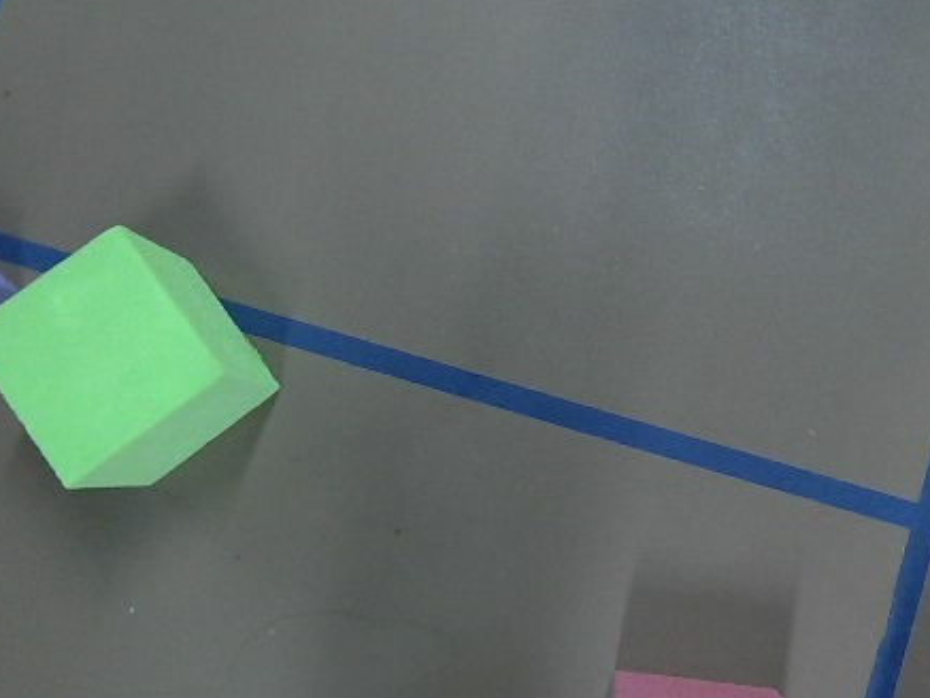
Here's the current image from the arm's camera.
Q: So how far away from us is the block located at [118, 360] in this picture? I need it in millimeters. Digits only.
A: 308
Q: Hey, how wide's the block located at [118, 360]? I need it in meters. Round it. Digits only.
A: 0.08
